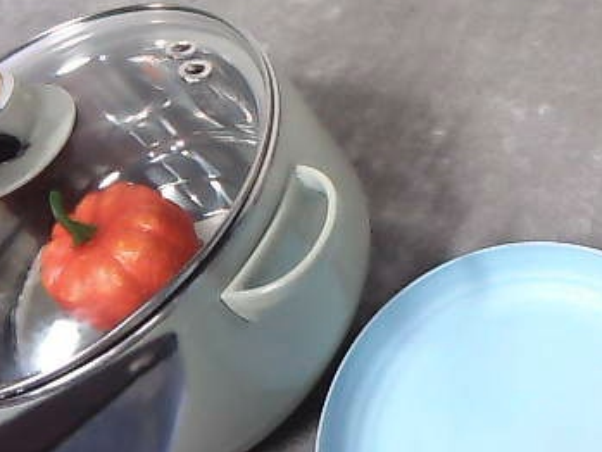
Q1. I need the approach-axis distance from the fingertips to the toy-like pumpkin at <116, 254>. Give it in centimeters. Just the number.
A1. 23

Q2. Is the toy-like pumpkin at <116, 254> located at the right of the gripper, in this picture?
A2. Nope.

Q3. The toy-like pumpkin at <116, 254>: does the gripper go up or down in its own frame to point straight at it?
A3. down

